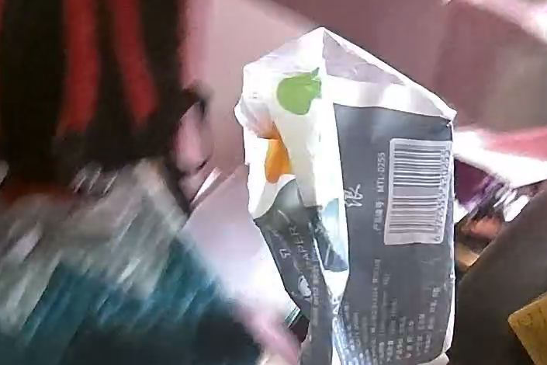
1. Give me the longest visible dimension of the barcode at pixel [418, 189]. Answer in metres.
0.029 metres
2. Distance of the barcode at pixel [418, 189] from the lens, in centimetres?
16.2 centimetres
